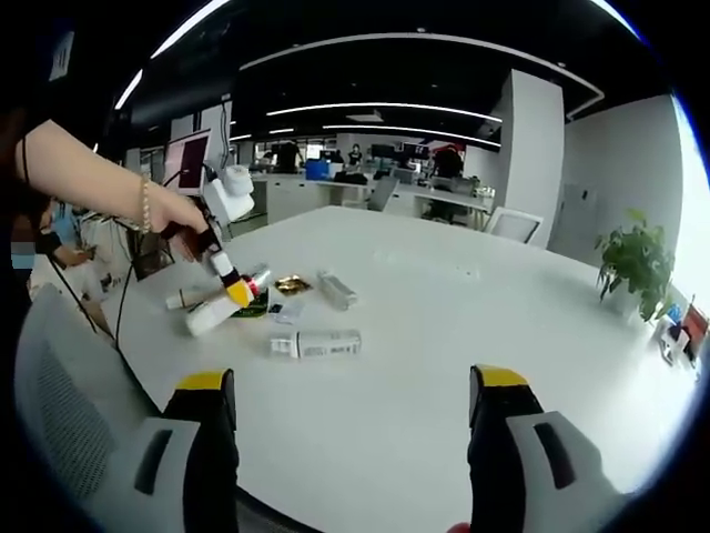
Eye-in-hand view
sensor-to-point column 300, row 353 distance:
0.3 m
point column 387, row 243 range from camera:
0.7 m
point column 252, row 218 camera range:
3.7 m
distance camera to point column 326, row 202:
2.9 m
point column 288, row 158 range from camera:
4.3 m
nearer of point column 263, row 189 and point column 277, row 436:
Point column 277, row 436
